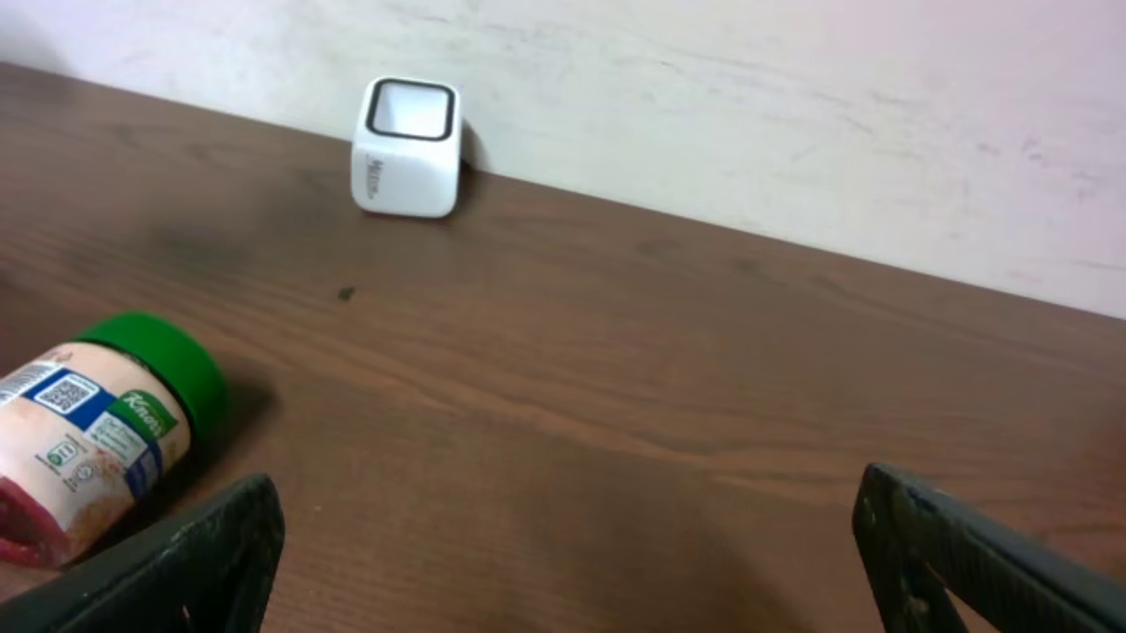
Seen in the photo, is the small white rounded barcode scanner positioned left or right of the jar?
right
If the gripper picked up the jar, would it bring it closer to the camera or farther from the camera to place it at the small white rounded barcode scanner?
farther
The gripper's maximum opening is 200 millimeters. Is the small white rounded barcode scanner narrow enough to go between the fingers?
yes
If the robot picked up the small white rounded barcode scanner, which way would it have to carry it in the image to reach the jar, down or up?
down
